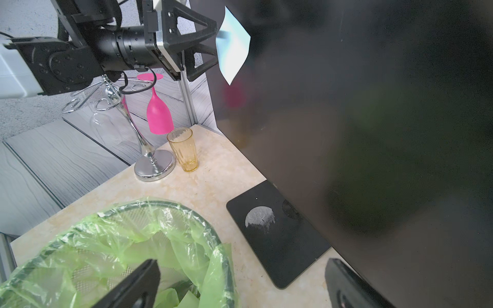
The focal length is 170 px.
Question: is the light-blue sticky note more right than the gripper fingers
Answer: no

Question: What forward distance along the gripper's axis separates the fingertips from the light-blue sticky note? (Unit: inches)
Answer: 9.2 in

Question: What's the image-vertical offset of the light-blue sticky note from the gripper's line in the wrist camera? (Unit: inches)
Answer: up: 4.9 in

